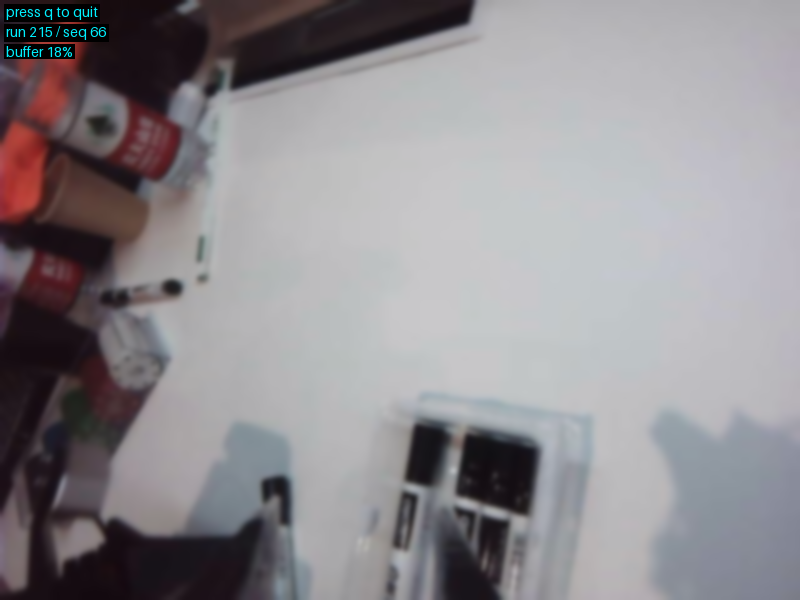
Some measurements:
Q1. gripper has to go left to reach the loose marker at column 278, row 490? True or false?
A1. True

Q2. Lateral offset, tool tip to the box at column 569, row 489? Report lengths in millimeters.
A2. Right 81 mm

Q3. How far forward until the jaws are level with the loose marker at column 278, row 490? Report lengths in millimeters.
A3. 188 mm

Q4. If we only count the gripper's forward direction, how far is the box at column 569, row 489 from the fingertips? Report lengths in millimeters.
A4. 118 mm

